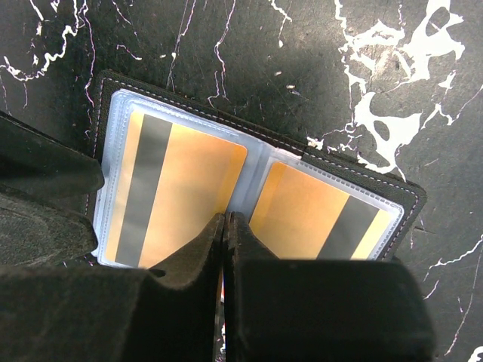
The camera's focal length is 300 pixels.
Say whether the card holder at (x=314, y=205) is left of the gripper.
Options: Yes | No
No
